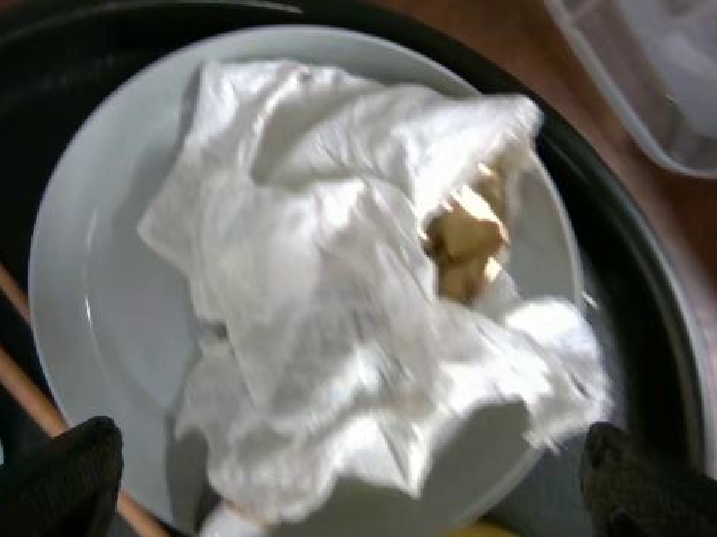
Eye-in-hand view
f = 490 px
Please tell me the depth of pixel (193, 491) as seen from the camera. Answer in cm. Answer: Looks like 18.6 cm.
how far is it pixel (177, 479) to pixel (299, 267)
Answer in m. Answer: Around 0.109 m.
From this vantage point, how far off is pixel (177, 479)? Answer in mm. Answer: Somewhere near 184 mm.
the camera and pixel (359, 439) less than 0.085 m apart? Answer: No.
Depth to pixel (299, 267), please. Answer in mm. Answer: Somewhere near 135 mm.
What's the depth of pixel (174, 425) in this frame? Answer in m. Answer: 0.188 m, roughly.
